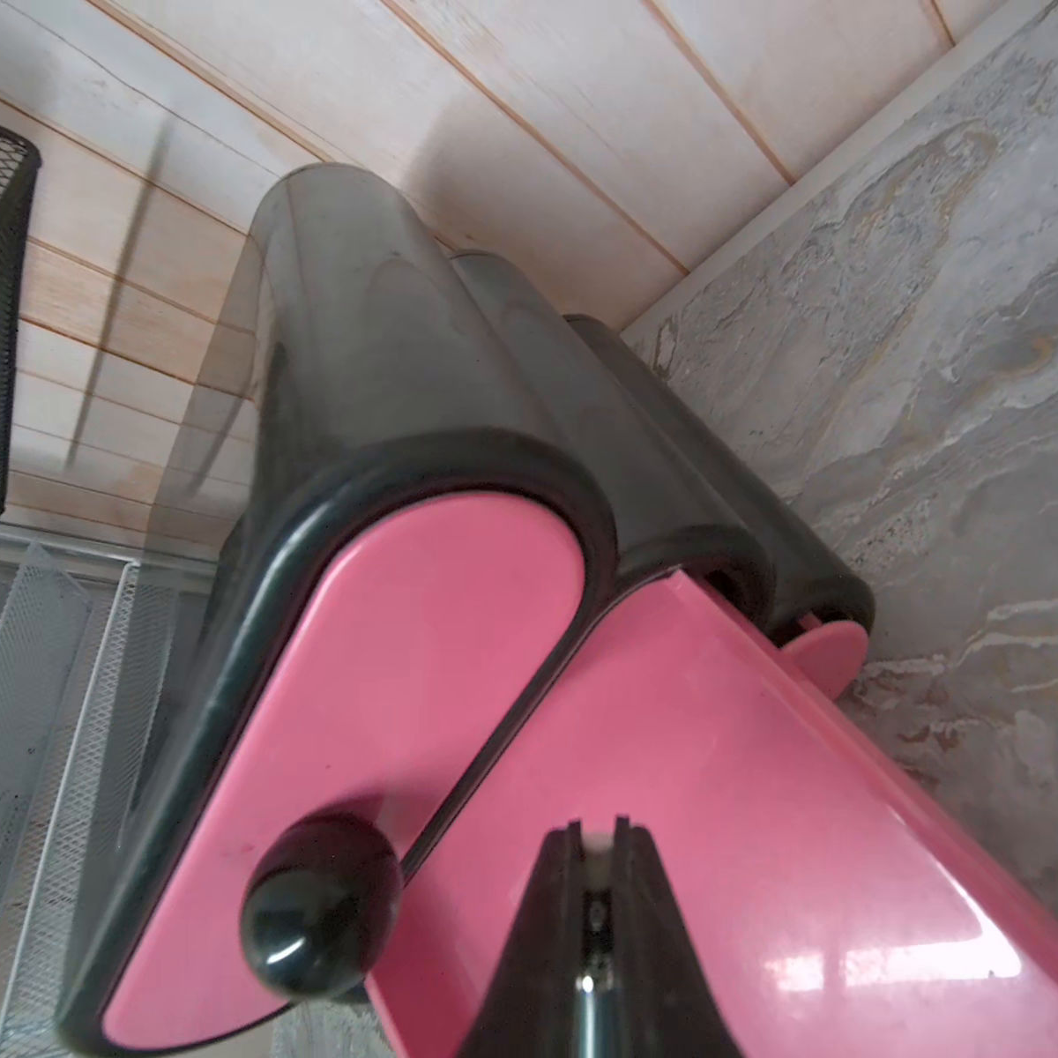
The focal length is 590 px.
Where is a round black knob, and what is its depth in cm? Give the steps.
Location: (321, 905)
Endpoints: (255, 874), (386, 939)
Size in pixels = sqrt((386 - 255)^2 + (939 - 874)^2) = 146 px
Physical size ≈ 2.9 cm
Depth = focal length * physical size / size in pixels = 590 * 2.9 / 146 = 11.7 cm
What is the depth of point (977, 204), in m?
0.213
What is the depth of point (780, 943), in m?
0.143
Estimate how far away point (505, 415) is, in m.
0.104
